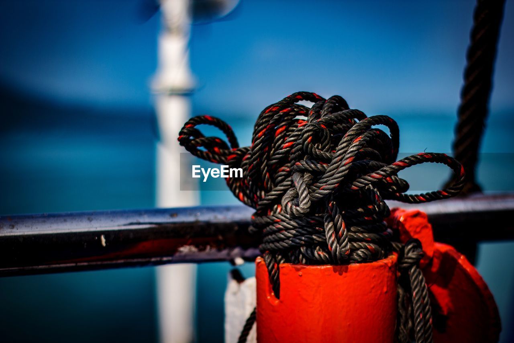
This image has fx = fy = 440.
The surface at <236, 214> is how far from the camera? A rough figure will do. Tell me briefly.
Answer:
Somewhere near 64 centimeters.
What's the straight distance from the surface at <377, 255> over to the red painted metal located at <375, 295>? A rough figure will do. Tell me briefly.
Answer:
About 4 centimeters, straight-line.
how far away is the red painted metal located at <375, 295> from the camera in this shot
A rough figure will do. Tell me briefly.
Answer:
Around 44 centimeters.
